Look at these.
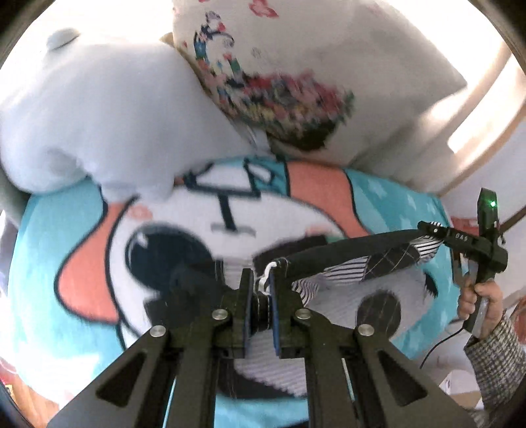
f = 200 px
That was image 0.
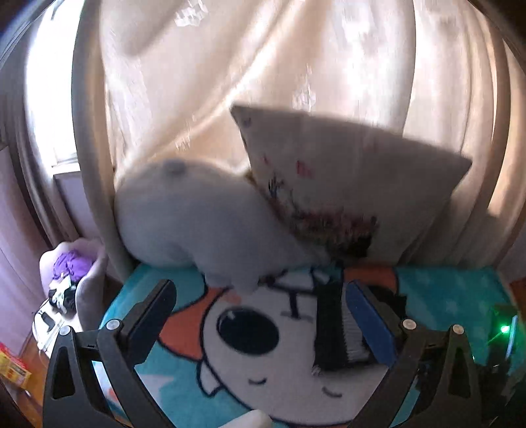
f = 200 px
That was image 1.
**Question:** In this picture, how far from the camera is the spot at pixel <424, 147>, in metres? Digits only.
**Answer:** 0.187

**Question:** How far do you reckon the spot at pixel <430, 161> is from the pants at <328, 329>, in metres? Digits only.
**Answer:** 0.282

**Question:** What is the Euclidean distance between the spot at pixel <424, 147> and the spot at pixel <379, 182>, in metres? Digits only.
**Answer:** 0.085

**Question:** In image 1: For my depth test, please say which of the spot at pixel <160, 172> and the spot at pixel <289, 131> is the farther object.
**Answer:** spot at pixel <160, 172>

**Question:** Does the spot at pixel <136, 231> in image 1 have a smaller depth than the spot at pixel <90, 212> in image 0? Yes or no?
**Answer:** no

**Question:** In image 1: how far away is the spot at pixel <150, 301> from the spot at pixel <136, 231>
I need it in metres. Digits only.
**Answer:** 0.306

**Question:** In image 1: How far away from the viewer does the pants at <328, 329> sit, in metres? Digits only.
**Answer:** 0.261

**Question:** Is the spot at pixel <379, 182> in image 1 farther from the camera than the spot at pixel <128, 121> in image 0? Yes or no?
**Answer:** yes

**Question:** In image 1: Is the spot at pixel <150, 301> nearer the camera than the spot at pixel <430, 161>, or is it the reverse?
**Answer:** spot at pixel <150, 301>

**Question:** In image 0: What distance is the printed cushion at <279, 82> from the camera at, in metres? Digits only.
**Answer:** 0.159

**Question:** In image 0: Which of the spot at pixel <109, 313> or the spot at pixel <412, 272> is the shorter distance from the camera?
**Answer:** spot at pixel <109, 313>

